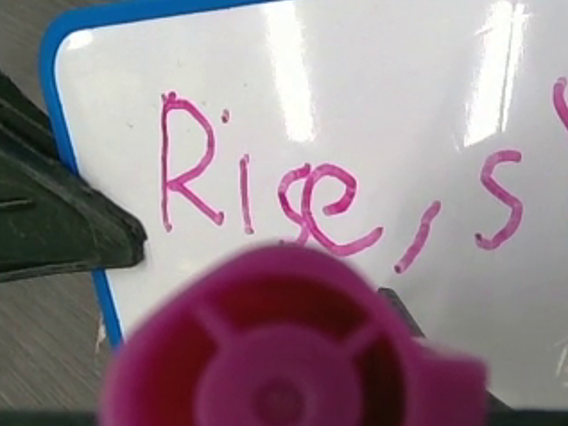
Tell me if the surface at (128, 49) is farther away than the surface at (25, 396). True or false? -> False.
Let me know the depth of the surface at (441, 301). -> 16.9 cm.
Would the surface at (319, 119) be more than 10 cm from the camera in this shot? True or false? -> True.
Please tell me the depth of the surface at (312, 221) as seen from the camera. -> 18.3 cm.
